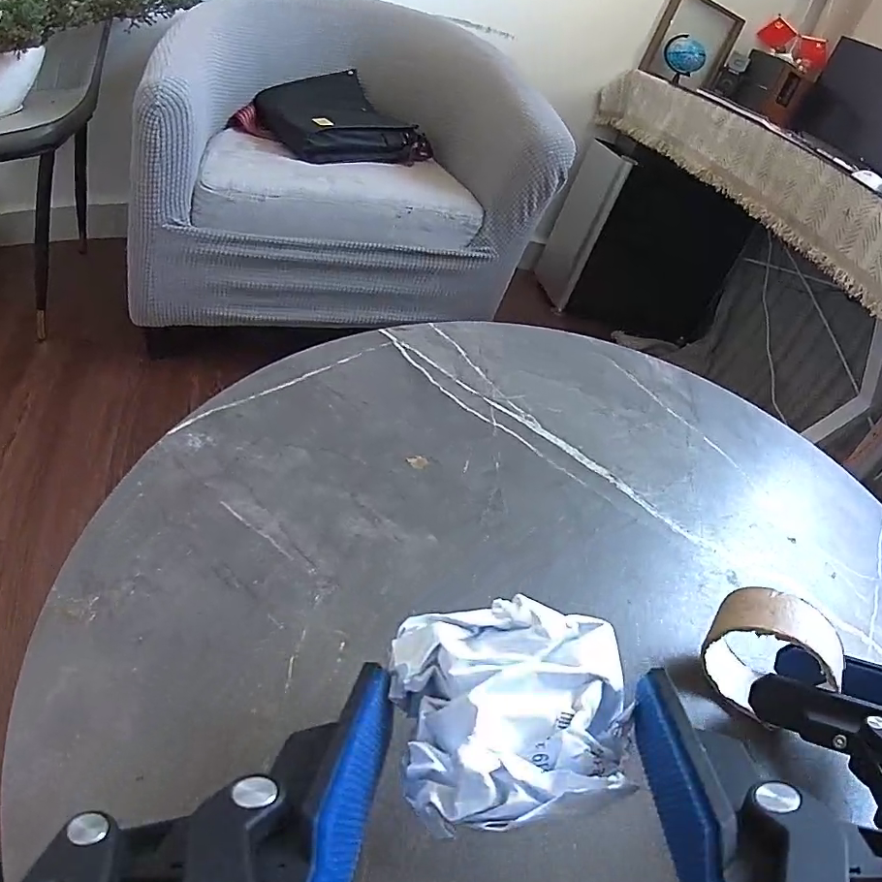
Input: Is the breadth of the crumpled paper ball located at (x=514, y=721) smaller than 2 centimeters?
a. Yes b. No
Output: b.
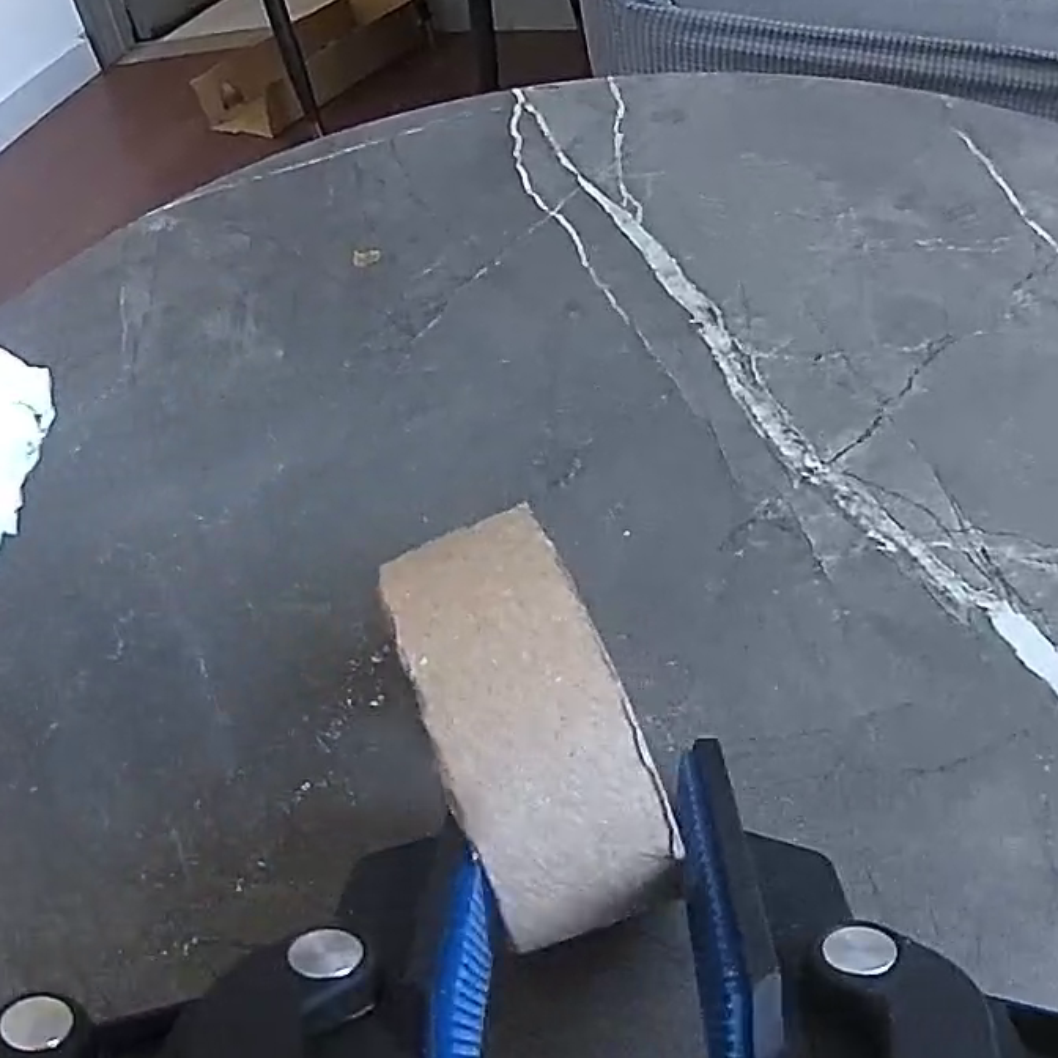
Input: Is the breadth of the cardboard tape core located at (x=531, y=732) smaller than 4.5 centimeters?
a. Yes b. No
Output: a.
